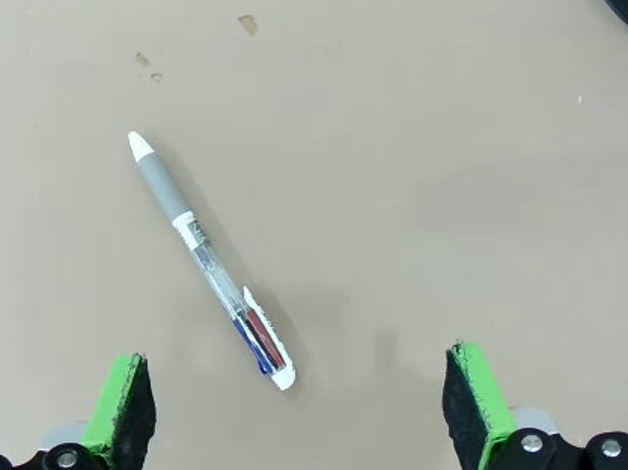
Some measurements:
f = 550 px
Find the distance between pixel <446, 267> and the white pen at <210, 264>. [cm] ~10.6 cm
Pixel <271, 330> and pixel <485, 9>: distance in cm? ~18.7 cm
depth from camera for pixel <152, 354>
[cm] ~24.8 cm
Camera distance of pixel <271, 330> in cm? ~24.0 cm
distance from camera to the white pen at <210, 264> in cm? ~24.2 cm
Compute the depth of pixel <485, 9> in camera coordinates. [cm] ~24.9 cm
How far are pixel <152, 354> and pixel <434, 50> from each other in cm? ~19.9 cm
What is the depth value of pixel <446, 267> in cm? ~24.1 cm
